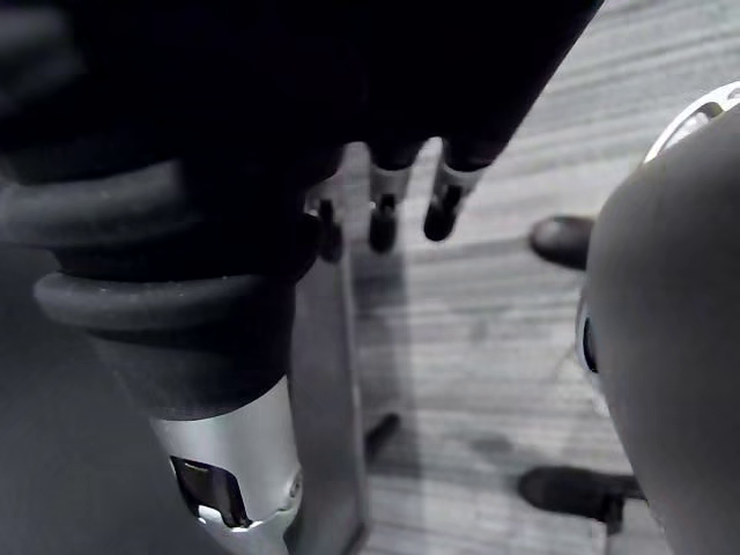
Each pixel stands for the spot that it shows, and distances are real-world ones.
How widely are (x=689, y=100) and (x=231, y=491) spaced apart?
0.636 metres

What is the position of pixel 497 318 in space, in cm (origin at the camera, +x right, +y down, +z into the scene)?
(21.9, 4.3, 54.7)

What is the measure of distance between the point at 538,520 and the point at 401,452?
0.754 ft

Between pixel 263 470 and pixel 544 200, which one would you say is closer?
pixel 263 470

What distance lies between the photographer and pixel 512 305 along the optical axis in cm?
53.7

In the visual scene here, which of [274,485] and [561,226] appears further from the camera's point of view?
[561,226]

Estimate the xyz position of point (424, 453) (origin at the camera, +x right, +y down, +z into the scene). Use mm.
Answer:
(117, 284, 607)

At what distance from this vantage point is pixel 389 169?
119 millimetres

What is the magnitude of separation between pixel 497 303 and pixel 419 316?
0.128 meters

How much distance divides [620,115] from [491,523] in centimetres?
63.6

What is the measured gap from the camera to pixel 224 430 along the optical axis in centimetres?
7.0

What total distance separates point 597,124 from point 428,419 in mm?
512

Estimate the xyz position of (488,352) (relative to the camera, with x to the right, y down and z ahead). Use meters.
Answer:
(0.208, 0.097, 0.555)

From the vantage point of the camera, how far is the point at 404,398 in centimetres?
61.9

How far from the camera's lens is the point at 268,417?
76 mm

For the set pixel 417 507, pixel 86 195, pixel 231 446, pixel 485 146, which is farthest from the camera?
pixel 417 507

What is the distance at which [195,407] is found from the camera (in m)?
0.066

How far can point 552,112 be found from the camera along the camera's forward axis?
505 millimetres

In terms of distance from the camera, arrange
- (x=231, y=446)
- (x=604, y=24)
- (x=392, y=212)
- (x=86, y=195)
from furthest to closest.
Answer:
(x=604, y=24)
(x=392, y=212)
(x=231, y=446)
(x=86, y=195)

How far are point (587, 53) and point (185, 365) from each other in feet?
2.150

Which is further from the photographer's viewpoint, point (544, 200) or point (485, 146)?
point (544, 200)

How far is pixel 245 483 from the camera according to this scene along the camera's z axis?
77 millimetres

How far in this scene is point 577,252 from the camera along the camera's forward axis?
0.487 metres
